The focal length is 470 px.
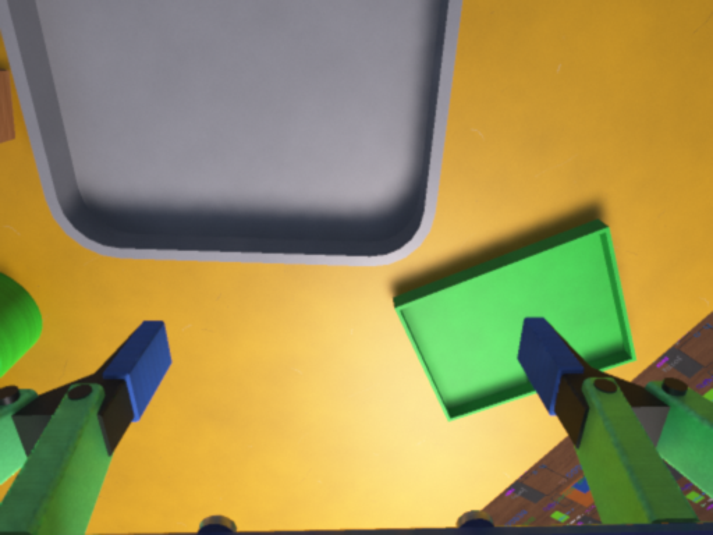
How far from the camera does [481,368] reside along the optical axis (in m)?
0.275

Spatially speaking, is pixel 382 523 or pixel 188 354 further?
pixel 382 523

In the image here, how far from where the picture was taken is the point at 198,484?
31.9cm

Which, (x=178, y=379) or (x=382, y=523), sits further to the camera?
(x=382, y=523)

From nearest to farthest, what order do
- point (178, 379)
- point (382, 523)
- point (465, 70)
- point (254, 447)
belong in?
point (465, 70)
point (178, 379)
point (254, 447)
point (382, 523)

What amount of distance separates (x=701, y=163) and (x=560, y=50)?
0.093m

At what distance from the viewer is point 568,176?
0.227 metres

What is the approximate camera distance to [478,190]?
0.229 meters

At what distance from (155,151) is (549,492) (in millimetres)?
1554

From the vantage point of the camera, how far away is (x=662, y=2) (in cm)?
19.4

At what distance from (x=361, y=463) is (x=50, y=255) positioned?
8.82 inches

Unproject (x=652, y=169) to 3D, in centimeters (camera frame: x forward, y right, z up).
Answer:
(22.6, 14.4, 4.8)

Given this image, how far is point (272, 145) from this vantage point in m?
0.215

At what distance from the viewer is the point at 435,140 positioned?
197 mm

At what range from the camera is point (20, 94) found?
0.611 feet

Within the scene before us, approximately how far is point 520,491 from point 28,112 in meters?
1.551

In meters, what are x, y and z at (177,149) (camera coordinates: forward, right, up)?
(0.215, -0.083, 0.054)
